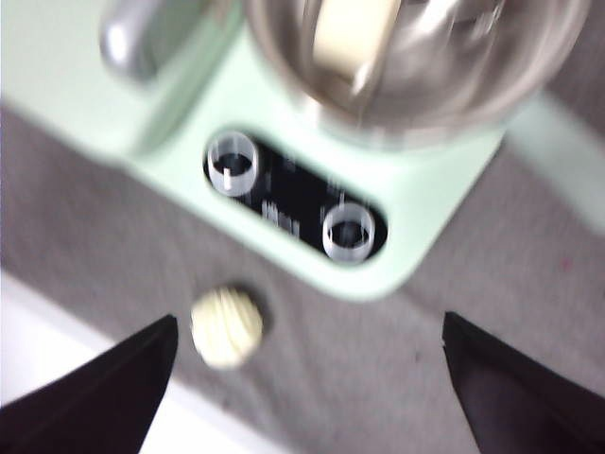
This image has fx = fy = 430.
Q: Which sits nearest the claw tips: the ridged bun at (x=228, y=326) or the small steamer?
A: The small steamer.
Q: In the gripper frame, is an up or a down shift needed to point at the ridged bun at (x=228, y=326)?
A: Down.
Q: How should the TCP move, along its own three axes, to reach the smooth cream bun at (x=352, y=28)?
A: Right by 2.0 cm, up by 8.6 cm, forward by 13.1 cm.
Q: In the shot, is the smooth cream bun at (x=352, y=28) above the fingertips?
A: Yes.
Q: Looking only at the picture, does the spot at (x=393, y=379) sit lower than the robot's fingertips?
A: Yes.
